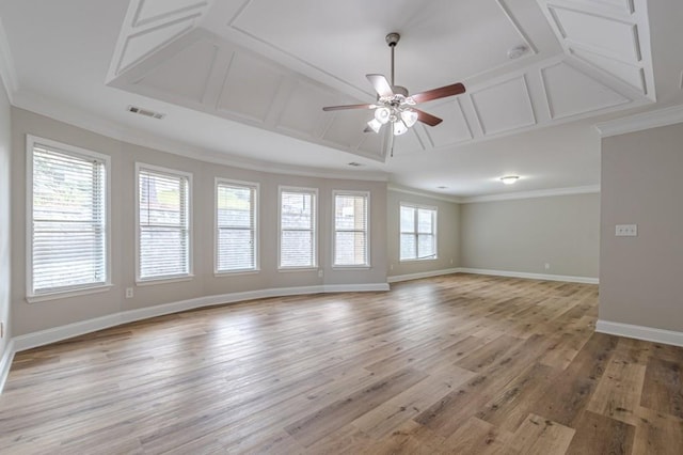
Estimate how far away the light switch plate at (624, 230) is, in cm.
370.4
